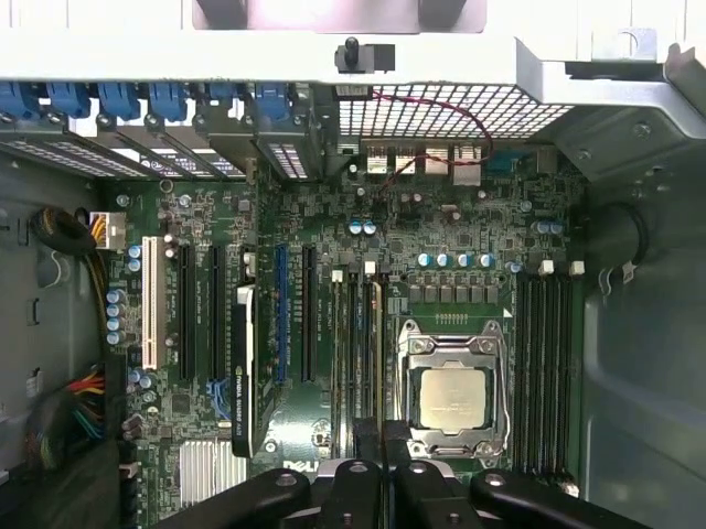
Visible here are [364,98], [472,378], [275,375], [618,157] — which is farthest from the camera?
[472,378]

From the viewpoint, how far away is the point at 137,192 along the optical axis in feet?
0.953

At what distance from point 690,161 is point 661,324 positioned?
3.46 inches

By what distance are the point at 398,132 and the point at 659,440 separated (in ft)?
0.709

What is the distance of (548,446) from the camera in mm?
296

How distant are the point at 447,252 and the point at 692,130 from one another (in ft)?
0.502

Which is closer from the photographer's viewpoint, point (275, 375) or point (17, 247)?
point (17, 247)

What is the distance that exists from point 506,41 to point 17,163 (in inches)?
9.15

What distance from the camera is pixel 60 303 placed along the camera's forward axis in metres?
0.254

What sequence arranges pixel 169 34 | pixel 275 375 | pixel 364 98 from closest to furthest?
pixel 169 34, pixel 364 98, pixel 275 375

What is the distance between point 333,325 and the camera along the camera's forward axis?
293mm

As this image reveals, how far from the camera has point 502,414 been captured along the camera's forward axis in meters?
0.295

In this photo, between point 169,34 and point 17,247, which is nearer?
point 169,34

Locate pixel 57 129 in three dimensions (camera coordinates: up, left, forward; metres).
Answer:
(0.060, 0.123, 0.181)

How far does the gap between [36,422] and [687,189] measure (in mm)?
346

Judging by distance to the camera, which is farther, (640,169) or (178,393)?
(178,393)

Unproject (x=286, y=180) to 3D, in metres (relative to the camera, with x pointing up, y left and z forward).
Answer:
(0.060, 0.042, 0.287)

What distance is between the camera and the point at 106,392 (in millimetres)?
270

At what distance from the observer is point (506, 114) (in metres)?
0.214

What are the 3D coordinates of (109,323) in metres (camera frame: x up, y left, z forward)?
(-0.034, 0.157, 0.283)

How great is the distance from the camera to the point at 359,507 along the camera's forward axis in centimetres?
9.4

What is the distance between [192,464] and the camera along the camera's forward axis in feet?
0.934

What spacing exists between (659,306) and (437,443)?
0.156 metres
